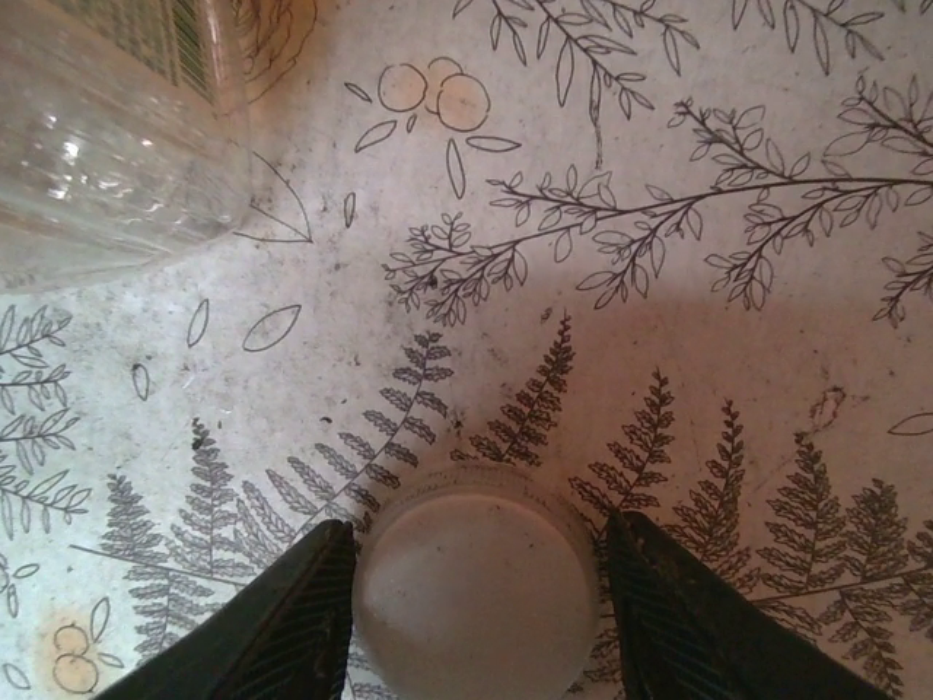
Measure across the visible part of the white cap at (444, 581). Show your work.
Physical size ≈ 3.8 cm
Edges: (354, 581), (598, 581)
Size in pixels = 598 - 354 = 244 px
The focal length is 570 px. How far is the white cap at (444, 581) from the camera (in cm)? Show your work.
Distance = focal length * physical size / size in pixels = 570 * 3.8 / 244 = 8.9 cm
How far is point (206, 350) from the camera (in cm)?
10.0
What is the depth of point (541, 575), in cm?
8.6
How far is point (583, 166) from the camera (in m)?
0.093
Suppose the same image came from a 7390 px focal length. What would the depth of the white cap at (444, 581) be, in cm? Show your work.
Distance = focal length * physical size / size in pixels = 7390 * 3.8 / 244 = 115.1 cm
